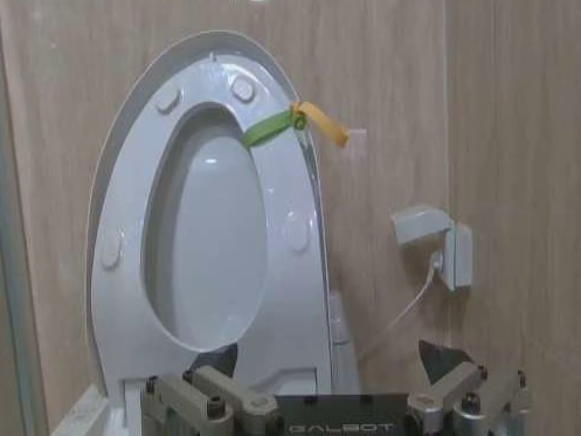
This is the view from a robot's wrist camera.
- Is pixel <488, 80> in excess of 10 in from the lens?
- yes
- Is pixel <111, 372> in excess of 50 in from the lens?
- no
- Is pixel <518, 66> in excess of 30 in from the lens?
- no
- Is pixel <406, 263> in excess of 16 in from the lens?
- yes
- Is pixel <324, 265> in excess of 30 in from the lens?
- no
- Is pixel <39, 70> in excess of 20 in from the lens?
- yes
